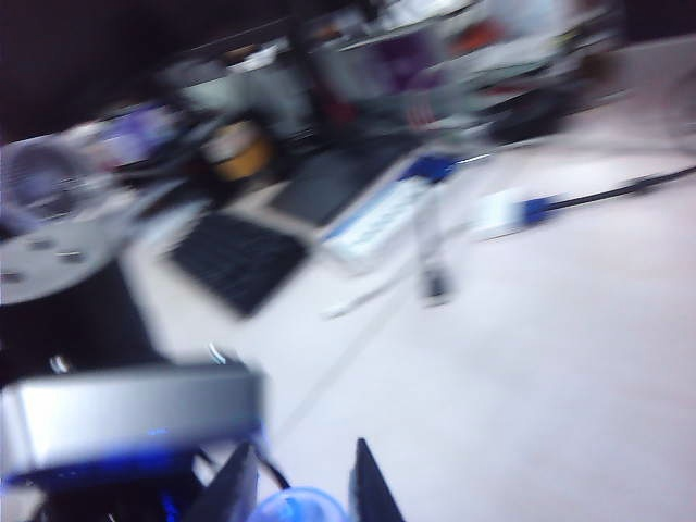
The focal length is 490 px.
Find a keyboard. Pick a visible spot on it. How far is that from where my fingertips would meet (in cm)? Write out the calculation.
Where the fingertips would meet: pixel (307, 451), depth ≈ 9.6 cm
Keyboard: pixel (240, 258), depth ≈ 73.4 cm
Forward = object depth - fingertip depth = 73.4 - 9.6 = 63.8 cm
Right of the fingertips ≈ -15.9 cm
Down from the fingertips ≈ -3.9 cm
Distance = √(forward² + right² + down²) = √(63.8² + (-15.9)² + (-3.9)²) = 65.9 cm
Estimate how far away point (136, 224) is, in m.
1.24
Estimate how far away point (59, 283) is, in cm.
19.5
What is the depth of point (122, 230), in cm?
121.2
